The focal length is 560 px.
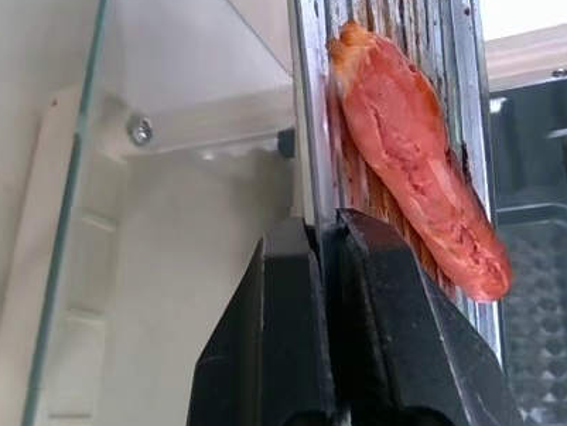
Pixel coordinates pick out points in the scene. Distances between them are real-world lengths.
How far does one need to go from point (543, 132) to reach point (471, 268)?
6.28 inches

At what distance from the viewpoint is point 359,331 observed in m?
0.069

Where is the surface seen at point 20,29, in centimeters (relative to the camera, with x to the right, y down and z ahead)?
(-9.2, -6.4, 19.2)

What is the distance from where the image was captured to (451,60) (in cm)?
18.3

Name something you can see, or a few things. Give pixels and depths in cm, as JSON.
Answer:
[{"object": "sausage", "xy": [417, 171], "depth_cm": 11.8}]

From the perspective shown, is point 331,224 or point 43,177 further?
point 43,177

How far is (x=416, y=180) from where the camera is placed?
0.119 meters

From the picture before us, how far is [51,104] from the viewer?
19.9cm

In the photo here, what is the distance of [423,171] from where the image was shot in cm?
11.8

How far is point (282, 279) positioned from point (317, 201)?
0.020 metres

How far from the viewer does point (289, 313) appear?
68 mm

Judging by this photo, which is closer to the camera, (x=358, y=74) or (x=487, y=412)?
(x=487, y=412)

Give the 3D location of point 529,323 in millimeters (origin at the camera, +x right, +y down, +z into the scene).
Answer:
(141, 63, 321)

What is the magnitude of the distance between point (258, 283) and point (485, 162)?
5.88 inches

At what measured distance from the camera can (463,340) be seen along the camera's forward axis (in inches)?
2.63

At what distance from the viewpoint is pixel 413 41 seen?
15.8 centimetres

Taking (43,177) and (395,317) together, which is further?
(43,177)

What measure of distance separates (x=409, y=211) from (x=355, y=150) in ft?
0.074
